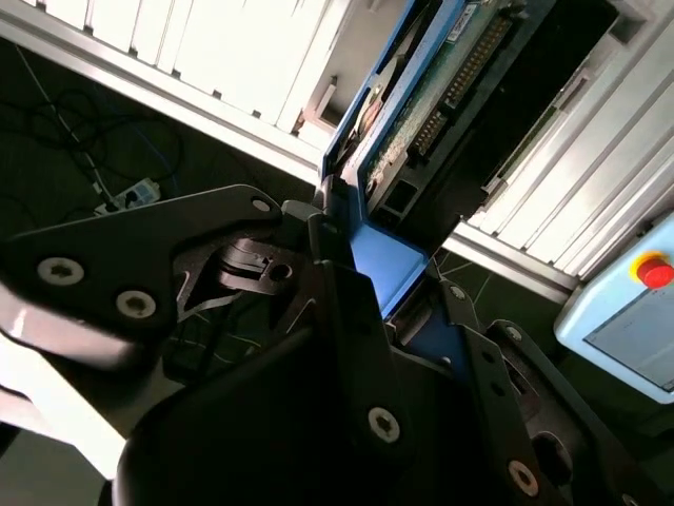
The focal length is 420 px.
Which of the point at x=63, y=422 and the point at x=451, y=55 is the camera farther from? Tell me briefly.
The point at x=451, y=55 is further away.
the camera and the point at x=482, y=112 less than 24 centimeters apart? Reply YES or NO.
YES
Okay, the point at x=541, y=70 versus the point at x=112, y=24: which one's closer to the camera? Tell me briefly.
The point at x=541, y=70, it seems.
Is the point at x=237, y=252 nearer to the camera than the point at x=398, y=131, or the other way round? Tell me briefly.
The point at x=237, y=252, I think.
